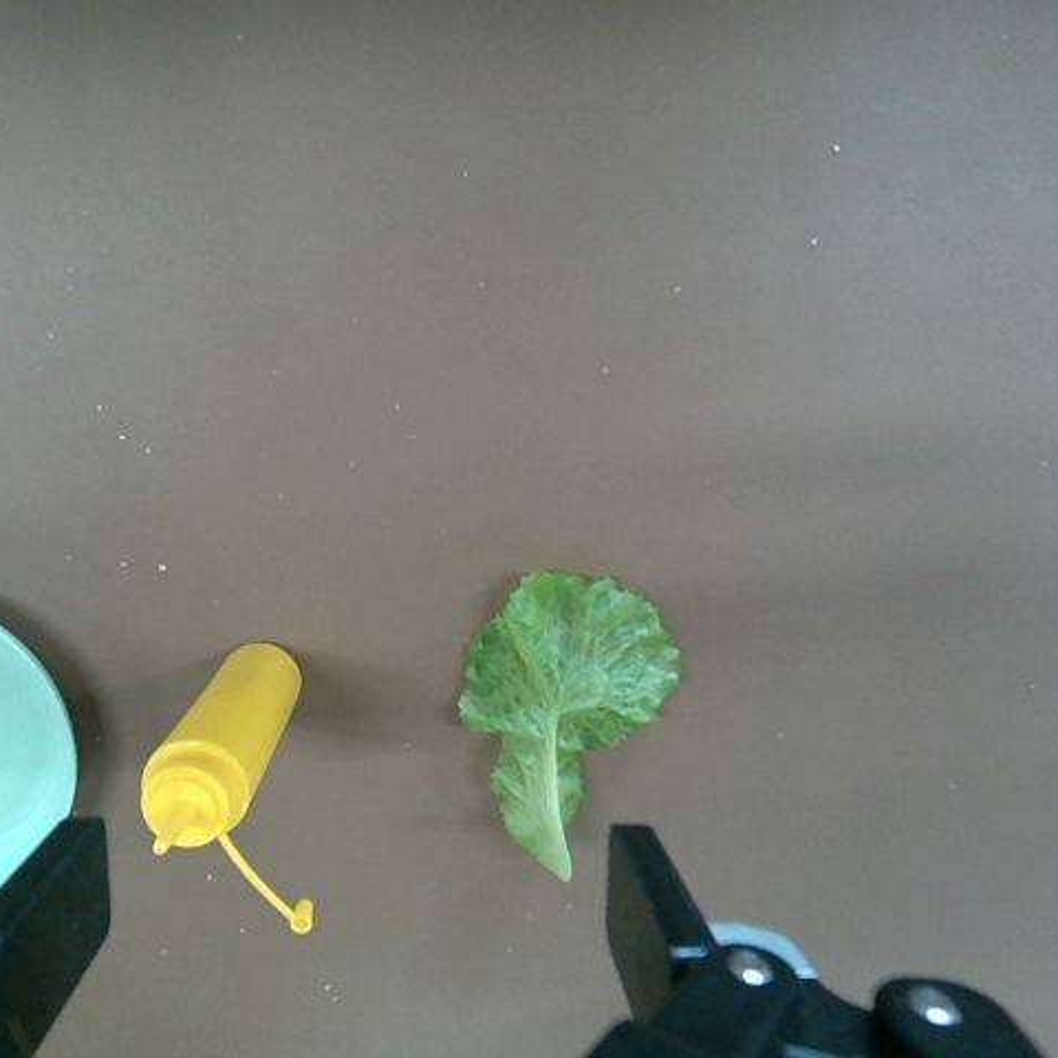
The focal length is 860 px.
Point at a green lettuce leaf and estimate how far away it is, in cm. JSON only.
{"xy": [576, 666], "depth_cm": 47.3}
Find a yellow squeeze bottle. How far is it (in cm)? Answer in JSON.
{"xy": [203, 772], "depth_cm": 35.2}
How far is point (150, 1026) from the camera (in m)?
0.562
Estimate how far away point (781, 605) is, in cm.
47.8
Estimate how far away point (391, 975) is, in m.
0.544
